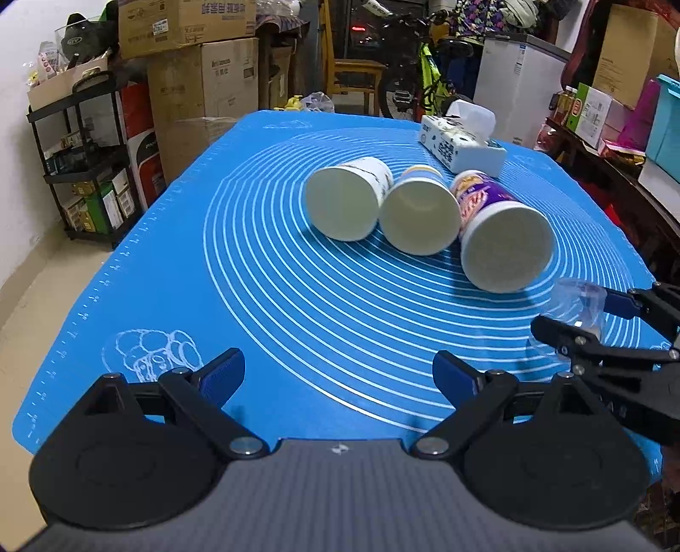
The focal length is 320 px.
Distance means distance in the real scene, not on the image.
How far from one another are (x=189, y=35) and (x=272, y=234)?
0.81 metres

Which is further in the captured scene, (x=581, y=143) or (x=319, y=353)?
(x=581, y=143)

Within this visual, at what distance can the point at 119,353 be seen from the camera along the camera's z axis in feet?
0.59

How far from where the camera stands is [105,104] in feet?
2.37

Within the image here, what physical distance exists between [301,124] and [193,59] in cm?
56.0

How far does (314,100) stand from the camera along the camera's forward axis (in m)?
1.70

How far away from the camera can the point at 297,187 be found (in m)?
0.36

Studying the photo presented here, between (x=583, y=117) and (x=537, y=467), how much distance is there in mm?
1322

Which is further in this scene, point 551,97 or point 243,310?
point 551,97

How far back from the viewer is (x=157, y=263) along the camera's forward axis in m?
0.25

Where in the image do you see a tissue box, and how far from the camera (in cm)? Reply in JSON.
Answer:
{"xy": [461, 142], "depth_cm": 39.0}

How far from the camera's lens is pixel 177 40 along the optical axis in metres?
0.61

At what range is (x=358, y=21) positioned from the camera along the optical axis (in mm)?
2278

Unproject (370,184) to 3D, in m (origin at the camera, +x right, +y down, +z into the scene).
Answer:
(0.024, -0.075, 0.247)

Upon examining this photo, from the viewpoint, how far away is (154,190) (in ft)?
3.46

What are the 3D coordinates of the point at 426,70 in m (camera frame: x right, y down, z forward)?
(0.393, -0.945, 1.187)

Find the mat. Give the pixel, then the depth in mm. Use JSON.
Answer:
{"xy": [213, 276], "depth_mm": 242}

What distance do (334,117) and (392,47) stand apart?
1.15m

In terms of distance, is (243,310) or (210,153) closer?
(243,310)

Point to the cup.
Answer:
(578,306)
